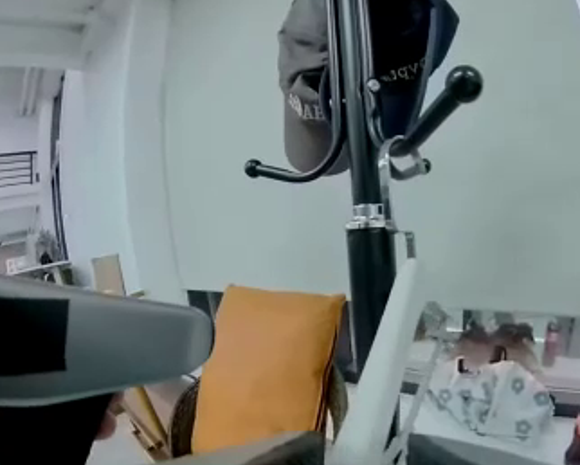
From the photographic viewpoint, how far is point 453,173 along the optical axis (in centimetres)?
59.7

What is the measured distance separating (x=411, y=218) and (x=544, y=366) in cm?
88.6

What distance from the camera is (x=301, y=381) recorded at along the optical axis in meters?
0.55

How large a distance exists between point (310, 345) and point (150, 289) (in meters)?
1.15

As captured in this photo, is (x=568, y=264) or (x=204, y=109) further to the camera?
(x=204, y=109)

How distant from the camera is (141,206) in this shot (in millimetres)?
1428

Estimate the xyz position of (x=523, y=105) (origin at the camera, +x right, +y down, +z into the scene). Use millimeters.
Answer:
(504, -332, 482)

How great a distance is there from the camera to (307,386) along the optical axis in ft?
1.80

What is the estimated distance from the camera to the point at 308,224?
910mm

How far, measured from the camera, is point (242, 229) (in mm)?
1129

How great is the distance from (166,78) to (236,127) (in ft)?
2.51

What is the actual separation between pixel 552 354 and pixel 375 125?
3.905 feet

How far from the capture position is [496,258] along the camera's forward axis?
20.75 inches

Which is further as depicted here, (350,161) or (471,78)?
(350,161)

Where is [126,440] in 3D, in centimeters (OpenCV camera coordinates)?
(-112.9, 121.2, 136.8)

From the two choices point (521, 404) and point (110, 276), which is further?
point (110, 276)

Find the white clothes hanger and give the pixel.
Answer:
(389, 363)

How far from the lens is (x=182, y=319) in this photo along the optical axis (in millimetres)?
93
